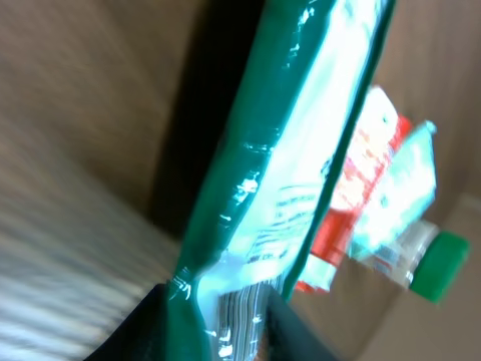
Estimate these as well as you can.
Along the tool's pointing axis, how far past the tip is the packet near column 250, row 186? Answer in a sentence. To be level with the packet near column 250, row 186, the gripper must still advance 0.4 in.
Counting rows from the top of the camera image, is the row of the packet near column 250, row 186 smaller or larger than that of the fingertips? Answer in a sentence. The row number is smaller for the packet near column 250, row 186.
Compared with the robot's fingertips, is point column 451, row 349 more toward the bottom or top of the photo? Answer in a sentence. Point column 451, row 349 is nearer the bottom of the photo than the robot's fingertips.
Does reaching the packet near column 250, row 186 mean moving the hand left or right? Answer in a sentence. With respect to the fingers, the packet near column 250, row 186 is located on the right.
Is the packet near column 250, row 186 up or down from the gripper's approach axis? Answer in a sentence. In the gripper's own frame, the vertical direction toward the packet near column 250, row 186 is up.
